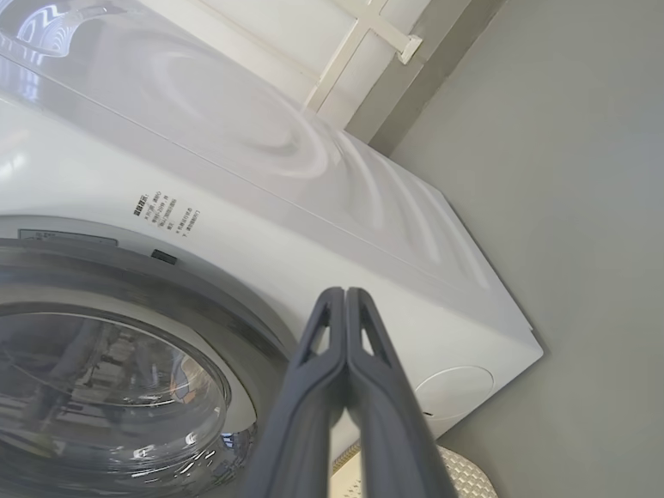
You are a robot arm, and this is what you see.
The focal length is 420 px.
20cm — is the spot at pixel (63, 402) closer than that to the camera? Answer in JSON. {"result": false}
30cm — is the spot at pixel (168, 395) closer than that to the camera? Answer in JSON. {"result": false}
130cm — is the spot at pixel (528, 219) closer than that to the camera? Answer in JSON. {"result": true}
